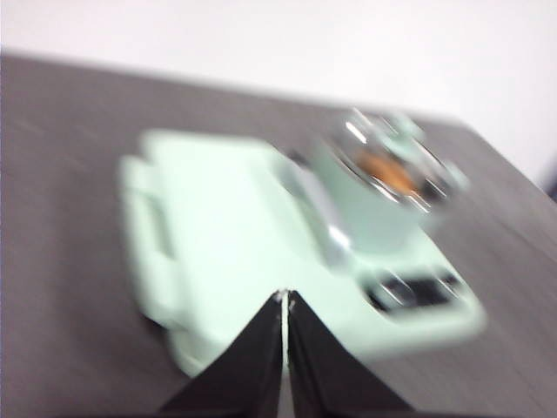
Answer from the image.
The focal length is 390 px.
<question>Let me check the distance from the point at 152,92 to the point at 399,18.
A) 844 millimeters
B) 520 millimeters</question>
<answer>B)</answer>
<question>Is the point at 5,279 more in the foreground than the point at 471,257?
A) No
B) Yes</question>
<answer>B)</answer>
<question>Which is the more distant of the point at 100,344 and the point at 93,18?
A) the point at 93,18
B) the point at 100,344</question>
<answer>A)</answer>
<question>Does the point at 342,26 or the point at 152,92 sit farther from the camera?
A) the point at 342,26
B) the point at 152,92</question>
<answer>A)</answer>
